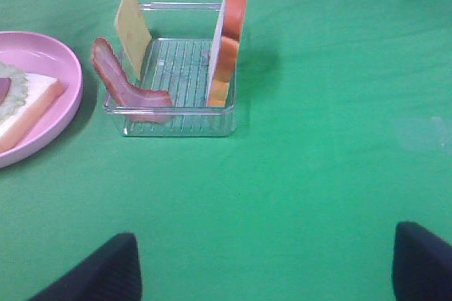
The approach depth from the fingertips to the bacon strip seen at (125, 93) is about 356 mm.
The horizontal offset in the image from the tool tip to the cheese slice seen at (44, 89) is 231 mm left.
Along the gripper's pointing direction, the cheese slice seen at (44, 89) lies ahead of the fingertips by 368 mm.
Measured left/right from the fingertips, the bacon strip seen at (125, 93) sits 139 mm left.
